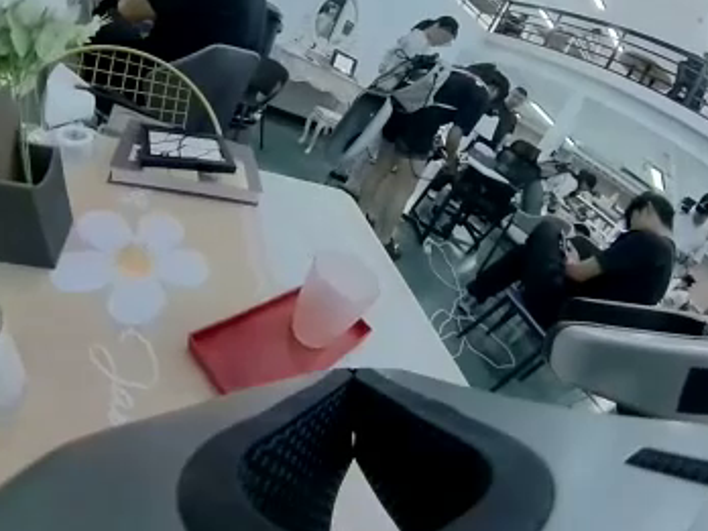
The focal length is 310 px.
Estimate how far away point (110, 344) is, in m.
0.225
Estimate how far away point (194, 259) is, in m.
0.354
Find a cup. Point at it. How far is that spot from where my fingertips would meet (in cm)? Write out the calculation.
Where the fingertips would meet: at (369, 364), depth ~ 11.0 cm
Cup: at (332, 298), depth ~ 29.5 cm
Ahead = object depth - fingertip depth = 29.5 - 11.0 = 18.5 cm
Right of the fingertips ~ -2.3 cm
Down from the fingertips ~ 2.0 cm
Distance = sqrt(ahead**2 + right**2 + down**2) = sqrt(18.5**2 + (-2.3)**2 + 2.0**2) = 18.7 cm
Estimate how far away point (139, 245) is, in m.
0.326
